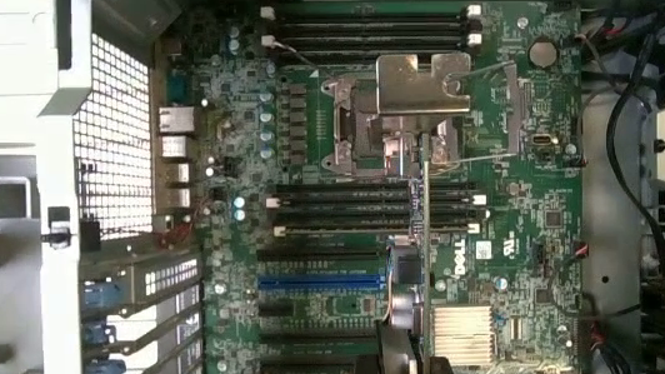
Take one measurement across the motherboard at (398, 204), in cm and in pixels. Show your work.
True size ≈ 28.2 cm
Edges: (200, 214), (580, 195)
Apparent size = √((580 − 200)² + (214 − 195)²) = 380 px
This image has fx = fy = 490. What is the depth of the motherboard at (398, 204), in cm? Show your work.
Distance = focal length × true size / apparent size = 490 × 28.2 / 380 = 36.4 cm
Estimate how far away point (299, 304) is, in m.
0.367
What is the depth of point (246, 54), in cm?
36.1
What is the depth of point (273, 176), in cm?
36.4
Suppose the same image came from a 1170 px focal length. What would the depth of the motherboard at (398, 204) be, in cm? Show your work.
Distance = focal length × true size / apparent size = 1170 × 28.2 / 380 = 86.8 cm
